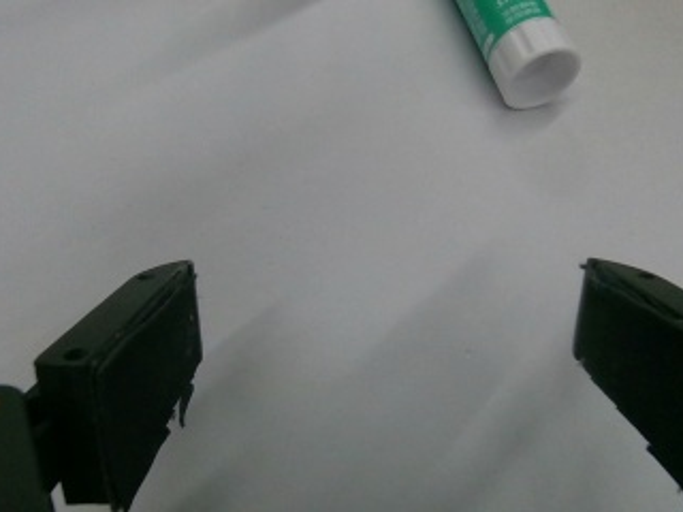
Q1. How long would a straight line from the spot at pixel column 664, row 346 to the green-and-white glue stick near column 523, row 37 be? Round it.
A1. roughly 11 centimetres

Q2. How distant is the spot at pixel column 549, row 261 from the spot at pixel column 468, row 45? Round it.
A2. I get 9 centimetres.

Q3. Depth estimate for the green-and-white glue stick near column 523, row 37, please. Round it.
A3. It's 14 centimetres away.

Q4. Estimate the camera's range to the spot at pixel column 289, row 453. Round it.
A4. Its depth is about 11 centimetres.

